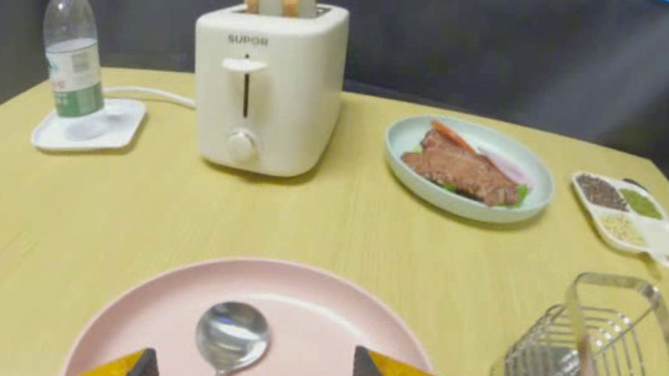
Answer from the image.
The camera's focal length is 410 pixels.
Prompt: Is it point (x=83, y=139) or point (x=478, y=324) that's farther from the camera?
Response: Point (x=83, y=139).

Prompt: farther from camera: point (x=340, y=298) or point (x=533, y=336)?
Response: Point (x=340, y=298).

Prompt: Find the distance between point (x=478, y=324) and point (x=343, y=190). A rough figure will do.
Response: 200 mm.

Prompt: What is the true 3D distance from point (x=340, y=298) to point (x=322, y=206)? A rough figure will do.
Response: 137 mm.

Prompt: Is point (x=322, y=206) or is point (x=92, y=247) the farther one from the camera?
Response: Point (x=322, y=206).

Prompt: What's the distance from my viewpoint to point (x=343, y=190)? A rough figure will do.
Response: 408 mm.

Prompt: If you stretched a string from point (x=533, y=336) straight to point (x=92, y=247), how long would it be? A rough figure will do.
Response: 339 mm.

